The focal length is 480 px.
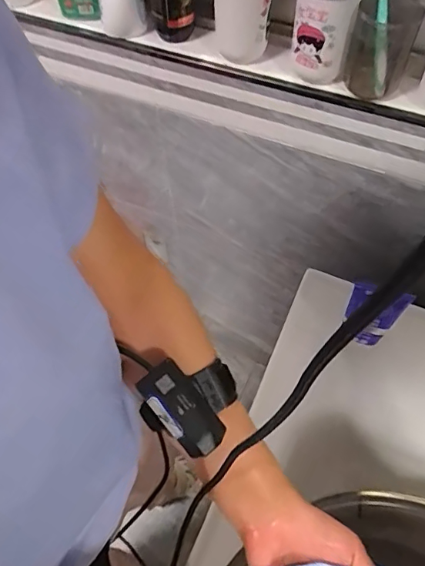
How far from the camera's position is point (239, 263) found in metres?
1.07

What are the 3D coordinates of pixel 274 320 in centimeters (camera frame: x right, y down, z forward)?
(15.9, 9.6, 123.0)

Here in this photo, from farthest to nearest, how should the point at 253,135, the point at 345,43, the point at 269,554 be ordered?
the point at 253,135 > the point at 345,43 > the point at 269,554

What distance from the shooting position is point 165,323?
36.6 cm

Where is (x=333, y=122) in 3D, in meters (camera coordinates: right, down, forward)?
(0.167, -0.221, 0.650)

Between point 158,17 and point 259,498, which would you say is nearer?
point 259,498

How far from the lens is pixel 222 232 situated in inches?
39.64

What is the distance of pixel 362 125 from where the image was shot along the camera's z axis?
2.075ft

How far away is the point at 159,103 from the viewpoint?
0.77 m

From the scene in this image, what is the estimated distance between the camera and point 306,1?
1.768 feet

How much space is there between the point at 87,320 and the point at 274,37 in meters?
0.57

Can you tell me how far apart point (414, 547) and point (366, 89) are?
21.22 inches

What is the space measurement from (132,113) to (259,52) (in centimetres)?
28.0

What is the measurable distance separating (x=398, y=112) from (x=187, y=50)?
0.32 m

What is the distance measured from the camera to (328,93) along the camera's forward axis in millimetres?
627

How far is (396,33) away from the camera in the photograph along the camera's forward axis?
549 mm

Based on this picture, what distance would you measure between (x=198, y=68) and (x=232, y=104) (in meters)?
0.07

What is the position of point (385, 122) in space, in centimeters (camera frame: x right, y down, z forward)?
(22.7, -21.0, 61.8)

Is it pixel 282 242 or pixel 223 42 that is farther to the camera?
pixel 282 242

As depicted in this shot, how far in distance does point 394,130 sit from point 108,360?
492mm

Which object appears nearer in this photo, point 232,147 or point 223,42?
point 223,42

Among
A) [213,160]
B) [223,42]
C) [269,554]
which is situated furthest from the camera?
[213,160]

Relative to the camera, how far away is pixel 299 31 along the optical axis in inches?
22.59
